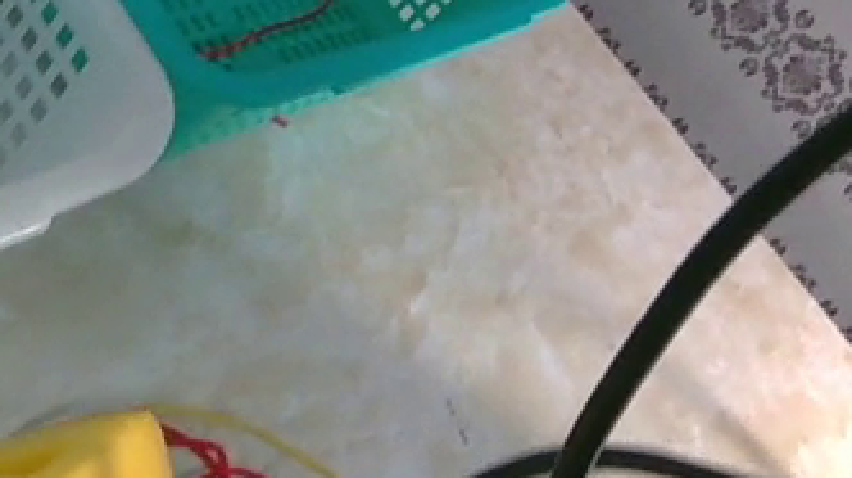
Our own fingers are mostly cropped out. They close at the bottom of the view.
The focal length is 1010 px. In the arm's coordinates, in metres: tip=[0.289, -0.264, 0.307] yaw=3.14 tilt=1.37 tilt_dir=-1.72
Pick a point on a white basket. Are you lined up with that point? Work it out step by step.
White basket: at (21, 104)
Spot straight below the gripper: below the image
Offset right in the image ~ -0.062 m
Offset up in the image ~ 0.218 m
Image right, in the arm's axes = (cos(yaw), sin(yaw)) = (cos(3.14), sin(3.14)) = (-1.000, 0.002)
Image up, in the arm's axes = (-sin(yaw), cos(yaw)) = (-0.002, -1.000)
Move = offset right * image right + offset up * image up = -0.062 * (-1.000, 0.002) + 0.218 * (-0.002, -1.000) = (0.062, -0.218) m
New position = tip + move = (0.289, -0.264) + (0.062, -0.218) = (0.351, -0.482) m
Length of the move = sqrt(0.062**2 + (-0.218)**2) = 0.227 m
Lined up (within 0.02 m)? 0.227 >= 0.02, so no
